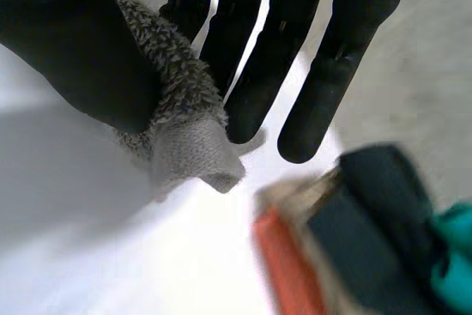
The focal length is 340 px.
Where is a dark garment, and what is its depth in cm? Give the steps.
Location: (375, 236)
Edges: (342, 278), (443, 245)
Apparent span = √((443 - 342)² + (278 - 245)²) = 106 px
Actual span ≈ 7.4 cm
Distance = focal length · actual span / apparent span = 340 · 7.4 / 106 = 23.7 cm
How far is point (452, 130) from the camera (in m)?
0.56
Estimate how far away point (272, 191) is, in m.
0.34
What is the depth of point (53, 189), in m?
0.20
